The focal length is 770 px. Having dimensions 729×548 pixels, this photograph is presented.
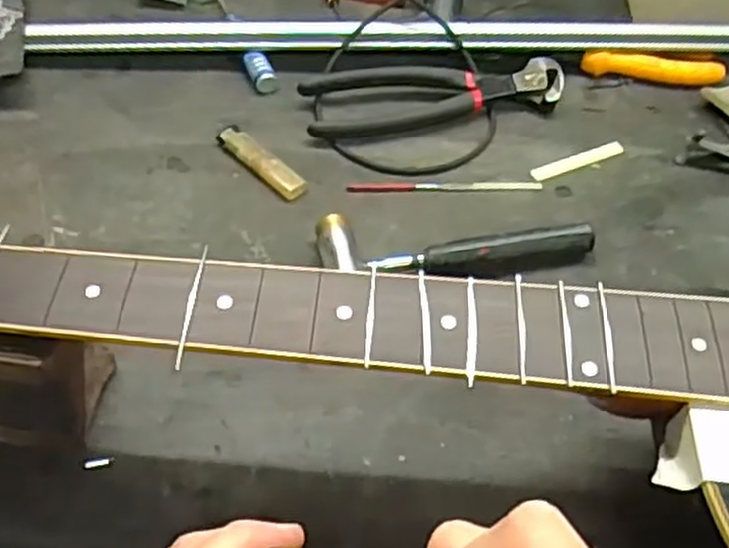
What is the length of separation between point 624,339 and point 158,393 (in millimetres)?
256

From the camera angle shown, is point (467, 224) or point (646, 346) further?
point (467, 224)

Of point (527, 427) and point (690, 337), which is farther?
point (527, 427)

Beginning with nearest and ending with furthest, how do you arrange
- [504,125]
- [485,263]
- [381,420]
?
1. [381,420]
2. [485,263]
3. [504,125]

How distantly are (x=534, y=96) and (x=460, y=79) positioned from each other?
0.060m

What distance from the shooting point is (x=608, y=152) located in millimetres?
587

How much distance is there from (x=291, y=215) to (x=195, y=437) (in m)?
0.173

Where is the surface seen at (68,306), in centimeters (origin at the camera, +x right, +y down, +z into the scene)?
(-13.5, 1.5, 35.0)

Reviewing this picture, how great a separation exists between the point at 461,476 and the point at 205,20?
0.443 metres

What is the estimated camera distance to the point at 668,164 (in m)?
0.586

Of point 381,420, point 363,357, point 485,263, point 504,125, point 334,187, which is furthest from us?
point 504,125

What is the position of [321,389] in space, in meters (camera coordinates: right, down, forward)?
(-0.025, 0.067, 0.446)

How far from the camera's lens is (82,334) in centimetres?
34.5

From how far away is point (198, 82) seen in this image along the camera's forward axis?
1.991ft

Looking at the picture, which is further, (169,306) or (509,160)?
(509,160)

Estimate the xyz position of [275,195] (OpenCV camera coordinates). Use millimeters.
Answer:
(-62, -55, 538)

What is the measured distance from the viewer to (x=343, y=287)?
0.359 metres

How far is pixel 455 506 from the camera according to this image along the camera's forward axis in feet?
1.331

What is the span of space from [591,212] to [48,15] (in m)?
0.462

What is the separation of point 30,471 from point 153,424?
67mm

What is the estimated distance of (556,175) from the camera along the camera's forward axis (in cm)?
56.9

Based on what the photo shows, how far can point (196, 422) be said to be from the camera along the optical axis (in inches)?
16.89

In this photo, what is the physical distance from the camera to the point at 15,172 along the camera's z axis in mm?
541
